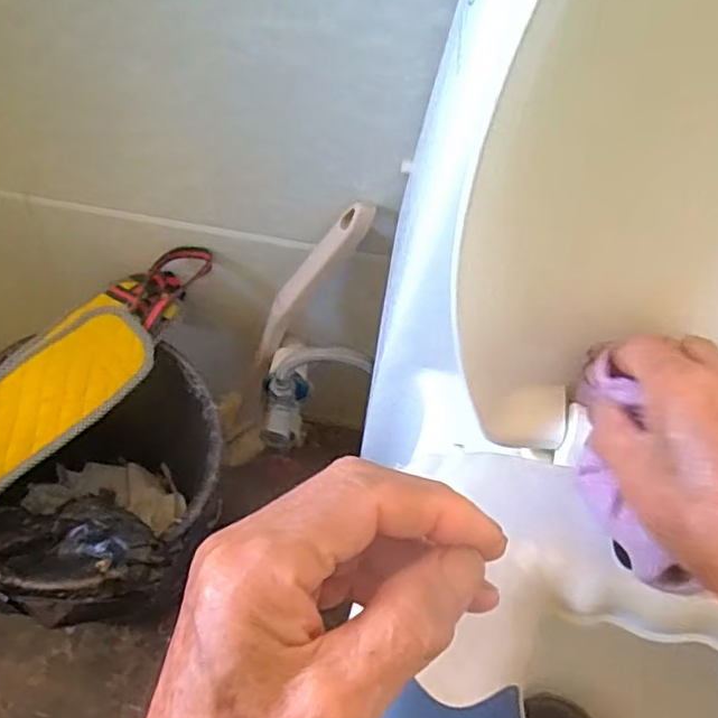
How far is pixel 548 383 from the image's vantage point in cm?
39.4

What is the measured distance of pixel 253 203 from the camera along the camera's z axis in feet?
1.920

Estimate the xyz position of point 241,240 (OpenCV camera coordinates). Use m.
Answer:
(-0.108, -0.108, 0.608)

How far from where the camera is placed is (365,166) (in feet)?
1.733

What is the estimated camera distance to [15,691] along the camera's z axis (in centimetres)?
64.2

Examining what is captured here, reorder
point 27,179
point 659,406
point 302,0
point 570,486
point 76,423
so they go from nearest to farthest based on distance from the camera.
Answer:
point 659,406
point 570,486
point 302,0
point 76,423
point 27,179

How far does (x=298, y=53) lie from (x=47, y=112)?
0.750 feet

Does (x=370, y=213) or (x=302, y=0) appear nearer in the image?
(x=302, y=0)

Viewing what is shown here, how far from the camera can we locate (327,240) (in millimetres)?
570

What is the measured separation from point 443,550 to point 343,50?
0.368 metres

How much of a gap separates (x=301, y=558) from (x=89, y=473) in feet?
1.968

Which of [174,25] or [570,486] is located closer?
[570,486]

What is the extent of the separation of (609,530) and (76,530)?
0.376 meters

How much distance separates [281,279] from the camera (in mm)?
627

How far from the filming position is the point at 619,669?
0.530m

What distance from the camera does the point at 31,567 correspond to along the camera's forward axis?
1.607 ft

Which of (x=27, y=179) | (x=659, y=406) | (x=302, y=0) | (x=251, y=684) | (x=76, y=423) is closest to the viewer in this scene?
(x=251, y=684)

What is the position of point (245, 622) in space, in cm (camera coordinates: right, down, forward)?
(-2.9, 6.8, 16.7)

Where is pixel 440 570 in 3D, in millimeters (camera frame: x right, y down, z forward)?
(24, 63, 199)

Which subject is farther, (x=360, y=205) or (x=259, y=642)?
(x=360, y=205)

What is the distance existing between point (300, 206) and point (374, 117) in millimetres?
110

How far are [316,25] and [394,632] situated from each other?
0.397 m

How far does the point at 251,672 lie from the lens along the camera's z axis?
166 millimetres
